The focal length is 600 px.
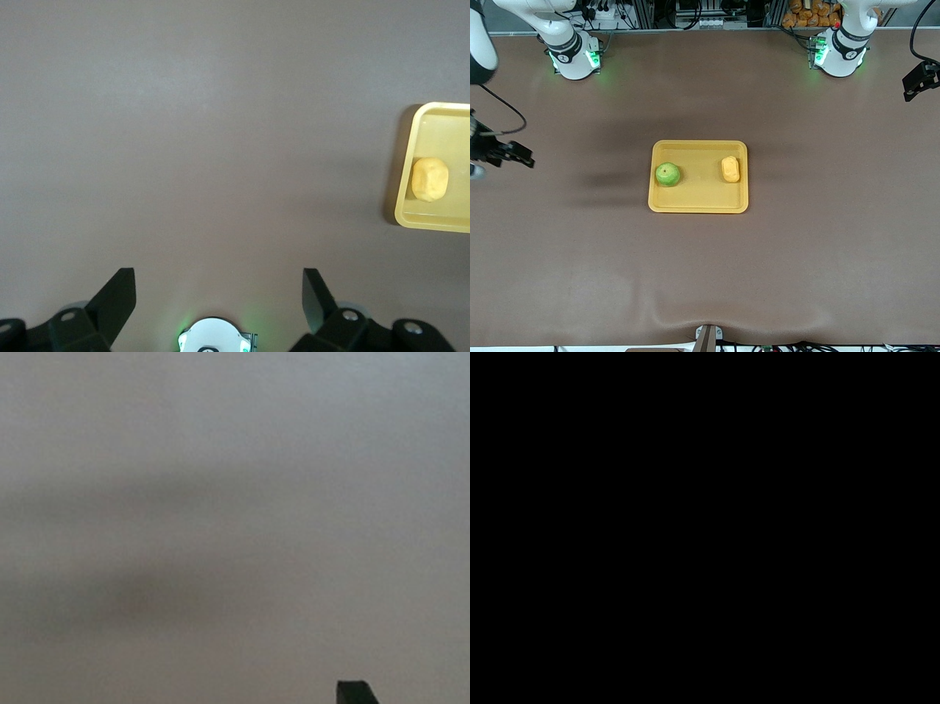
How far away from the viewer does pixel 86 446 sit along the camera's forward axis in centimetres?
46.1

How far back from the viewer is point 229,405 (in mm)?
448

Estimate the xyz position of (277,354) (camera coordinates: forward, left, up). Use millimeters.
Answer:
(438, -31, 128)

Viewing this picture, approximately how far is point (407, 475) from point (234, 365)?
15.2cm

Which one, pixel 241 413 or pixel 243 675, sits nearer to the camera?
pixel 241 413

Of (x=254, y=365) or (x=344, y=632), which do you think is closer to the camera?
(x=254, y=365)

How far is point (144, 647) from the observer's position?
491mm

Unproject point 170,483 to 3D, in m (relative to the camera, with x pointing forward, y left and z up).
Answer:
(0.463, 0.050, 0.035)

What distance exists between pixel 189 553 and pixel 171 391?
126 mm

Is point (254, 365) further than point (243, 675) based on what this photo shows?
No

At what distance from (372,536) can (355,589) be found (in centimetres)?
4.3

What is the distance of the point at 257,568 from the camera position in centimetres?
47.2

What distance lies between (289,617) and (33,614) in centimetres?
20.8

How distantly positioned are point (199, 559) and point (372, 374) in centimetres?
19.0

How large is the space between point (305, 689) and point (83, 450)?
25.6cm

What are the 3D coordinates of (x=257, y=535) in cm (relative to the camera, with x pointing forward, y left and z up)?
(46.7, -1.7, -0.5)

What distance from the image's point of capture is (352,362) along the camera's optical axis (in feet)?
1.431

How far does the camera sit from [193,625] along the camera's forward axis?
0.484 meters

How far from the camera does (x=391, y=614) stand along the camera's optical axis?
47.3 cm

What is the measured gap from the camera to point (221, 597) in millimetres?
478

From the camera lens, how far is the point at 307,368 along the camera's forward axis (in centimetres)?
43.9
